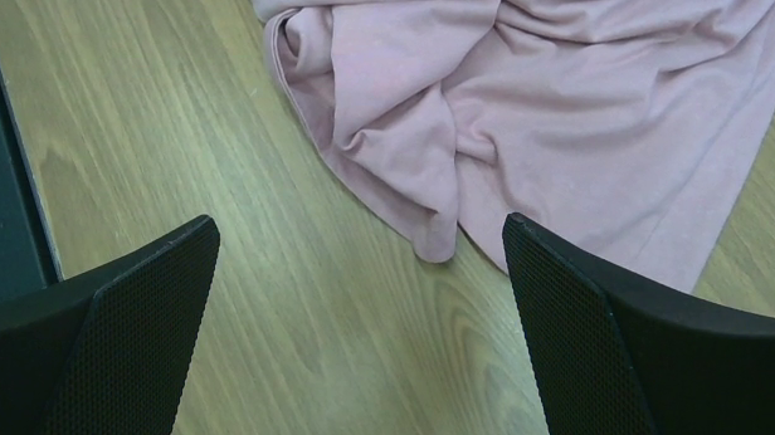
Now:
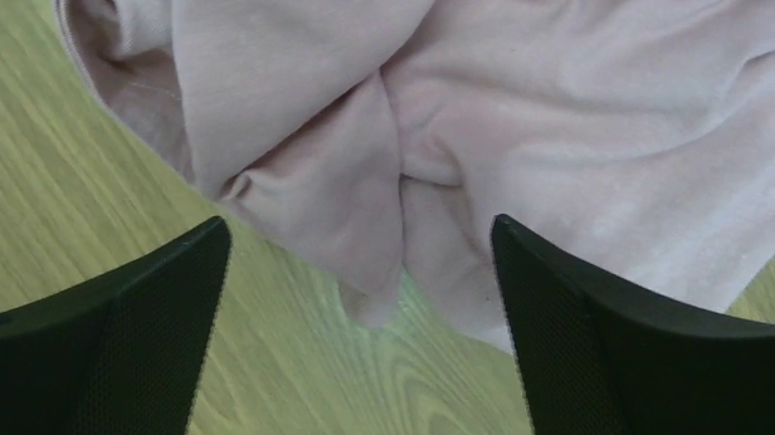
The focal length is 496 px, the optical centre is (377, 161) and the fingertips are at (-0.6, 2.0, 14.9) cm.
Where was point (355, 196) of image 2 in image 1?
[427, 154]
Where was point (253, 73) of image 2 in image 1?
[375, 69]
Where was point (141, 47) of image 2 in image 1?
[309, 65]
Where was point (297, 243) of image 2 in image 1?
[391, 174]
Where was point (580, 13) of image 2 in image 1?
[558, 57]
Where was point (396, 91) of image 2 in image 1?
[450, 102]
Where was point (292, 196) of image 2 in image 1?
[390, 141]
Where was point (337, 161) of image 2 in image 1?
[418, 124]
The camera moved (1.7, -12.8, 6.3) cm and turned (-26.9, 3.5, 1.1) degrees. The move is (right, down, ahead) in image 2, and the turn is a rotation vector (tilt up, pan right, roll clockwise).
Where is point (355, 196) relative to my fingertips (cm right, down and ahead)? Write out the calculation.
In image 1: (427, 154)
Lens distortion: small
Without the rotation = (427, 154) rotated by (26.9, -3.5, -1.1) degrees = (398, -100)
Parallax in y = -100 - 196 = -296 px
Pixels from centre = -100 - 161 = -261 px
Depth = (focal length * move down - pixels from centre * move ahead) / parallax = (496 * (-12.8) - (-261) * 6.3) / (-296) = (-6348.8 - (-1644.3)) / (-296) = -4704.5 / (-296) = 15.9 cm
Right of the camera = (x - centre x) * depth / focal length = (355 - 377) * 15.9 / 496 = -0.7 cm
Down from the camera = (y - centre y) * depth / focal length = (196 - 161) * 15.9 / 496 = 1.1 cm
From the fingertips = (right, down, depth) - fingertips = (-0.7, 1.1, 15.9) - (-0.6, 2.0, 14.9) = (-0.1, -0.9, 1.0) cm
If I closed now, would that point be between the fingertips? maybe
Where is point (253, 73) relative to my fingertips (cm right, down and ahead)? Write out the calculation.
In image 1: (375, 69)
Lens distortion: small
Without the rotation = (375, 69) rotated by (26.9, -3.5, -1.1) degrees = (335, -219)
Parallax in y = -219 - 73 = -292 px
Pixels from centre = -219 - 161 = -380 px
Depth = (focal length * move down - pixels from centre * move ahead) / parallax = (496 * (-12.8) - (-380) * 6.3) / (-292) = (-6348.8 - (-2394)) / (-292) = -3954.8 / (-292) = 13.5 cm
Right of the camera = (x - centre x) * depth / focal length = (253 - 377) * 13.5 / 496 = -3.4 cm
Down from the camera = (y - centre y) * depth / focal length = (73 - 161) * 13.5 / 496 = -2.4 cm
From the fingertips = (right, down, depth) - fingertips = (-3.4, -2.4, 13.5) - (-0.6, 2.0, 14.9) = (-2.8, -4.4, -1.4) cm
If I closed now, would that point be between the fingertips? no
